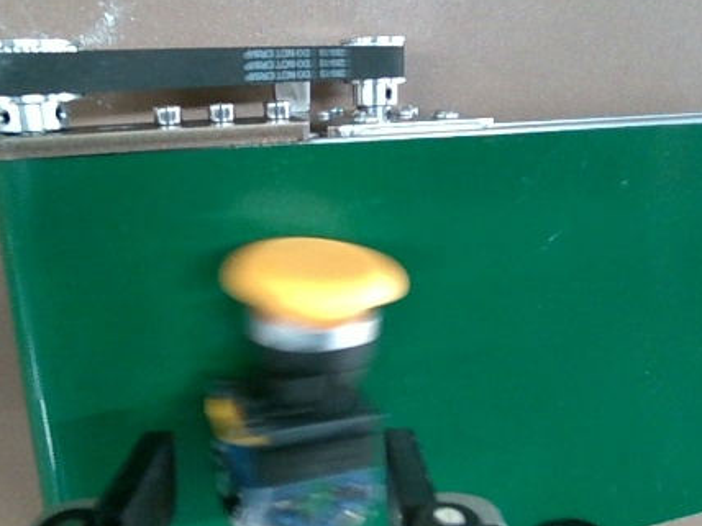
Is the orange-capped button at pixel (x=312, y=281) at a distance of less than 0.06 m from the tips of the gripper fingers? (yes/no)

Yes.

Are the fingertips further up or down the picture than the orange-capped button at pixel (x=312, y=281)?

Down.

